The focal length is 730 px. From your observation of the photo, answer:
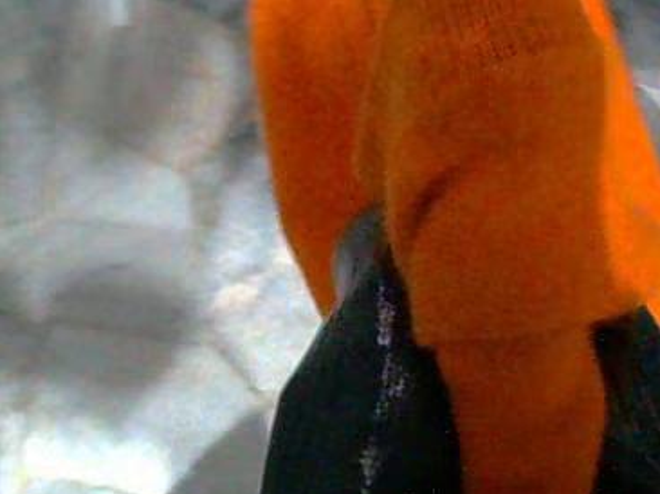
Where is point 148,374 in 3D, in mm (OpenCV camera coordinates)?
(-187, 130, 795)

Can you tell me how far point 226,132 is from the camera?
89.0cm

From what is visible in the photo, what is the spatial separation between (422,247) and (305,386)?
0.049 feet

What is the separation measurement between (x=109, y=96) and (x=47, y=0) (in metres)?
0.18

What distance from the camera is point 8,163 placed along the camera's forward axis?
2.953 ft

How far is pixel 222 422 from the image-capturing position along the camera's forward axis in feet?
2.53

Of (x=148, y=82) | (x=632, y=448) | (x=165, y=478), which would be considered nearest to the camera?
(x=632, y=448)

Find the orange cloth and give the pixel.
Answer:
(495, 130)

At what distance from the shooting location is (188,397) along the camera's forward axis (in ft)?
2.57

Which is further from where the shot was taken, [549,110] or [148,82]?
[148,82]

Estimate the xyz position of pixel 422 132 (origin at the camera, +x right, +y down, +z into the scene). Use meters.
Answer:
(0.008, -0.010, 0.063)

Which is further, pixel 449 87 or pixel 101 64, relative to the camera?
pixel 101 64

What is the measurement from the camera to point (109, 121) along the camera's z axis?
90.7 cm

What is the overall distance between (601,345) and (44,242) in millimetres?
871

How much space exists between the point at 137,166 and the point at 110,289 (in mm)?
150

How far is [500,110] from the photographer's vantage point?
5.9 cm

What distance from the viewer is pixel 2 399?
2.608 ft

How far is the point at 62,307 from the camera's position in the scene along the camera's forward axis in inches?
32.70
